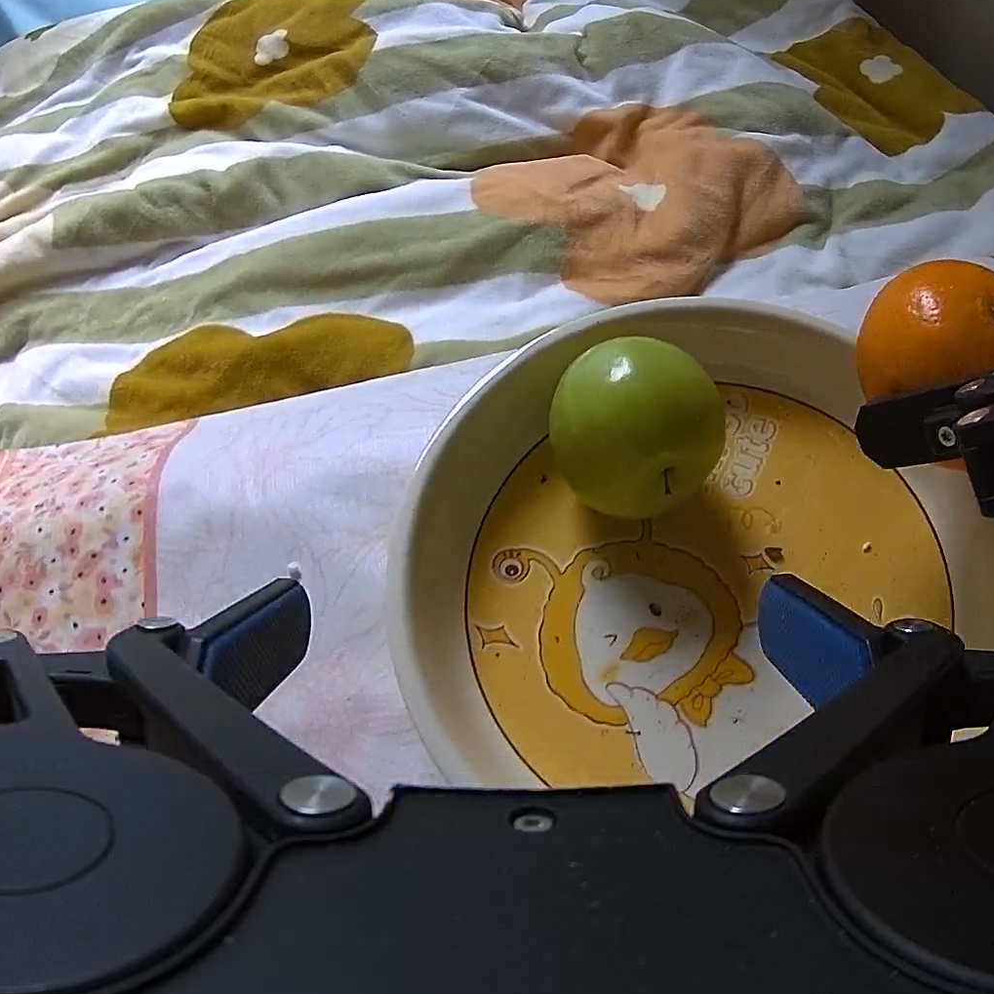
[request] If the big orange @ [947, 322] and the green apple got mixed up and traded places, where would the big orange @ [947, 322] sit relative to the green apple afterward, right or left?
[reply] left
[request] If this photo were rotated 360 degrees, which side would the big orange @ [947, 322] be on, right or left?
[reply] right
